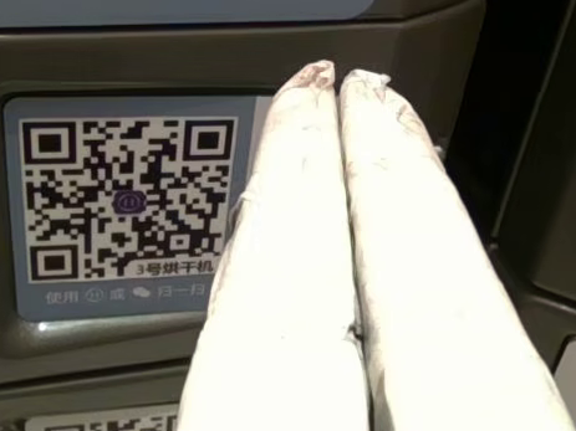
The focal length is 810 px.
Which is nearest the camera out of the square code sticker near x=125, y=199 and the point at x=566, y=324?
the square code sticker near x=125, y=199
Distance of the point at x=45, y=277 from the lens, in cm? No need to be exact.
roughly 26 centimetres
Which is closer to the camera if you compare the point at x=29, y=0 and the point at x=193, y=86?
the point at x=29, y=0
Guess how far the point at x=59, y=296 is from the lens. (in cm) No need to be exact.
roughly 26 centimetres
